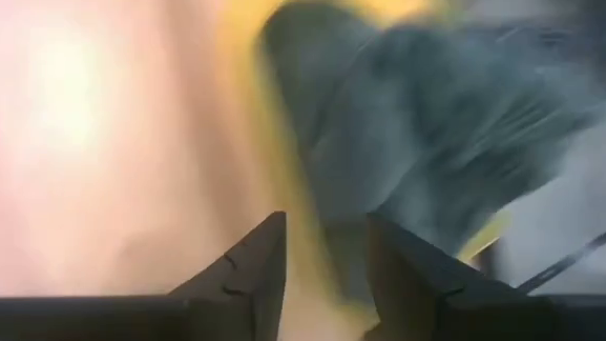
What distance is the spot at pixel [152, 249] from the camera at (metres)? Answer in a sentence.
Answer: From where the picture was taken, the spot at pixel [152, 249] is about 0.240 m away.
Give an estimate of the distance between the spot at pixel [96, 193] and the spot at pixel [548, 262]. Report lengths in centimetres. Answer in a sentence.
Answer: The segment joining the spot at pixel [96, 193] and the spot at pixel [548, 262] has a length of 255.0 cm.
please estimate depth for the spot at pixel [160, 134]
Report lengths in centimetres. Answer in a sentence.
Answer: The distance between the lens and the spot at pixel [160, 134] is 24.1 cm.
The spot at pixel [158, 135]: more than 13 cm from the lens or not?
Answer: yes
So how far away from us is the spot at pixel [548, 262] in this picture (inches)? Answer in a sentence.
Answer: The camera is separated from the spot at pixel [548, 262] by 82.6 in.
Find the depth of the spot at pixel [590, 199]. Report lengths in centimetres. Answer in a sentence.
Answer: From where the picture was taken, the spot at pixel [590, 199] is about 231.7 cm away.
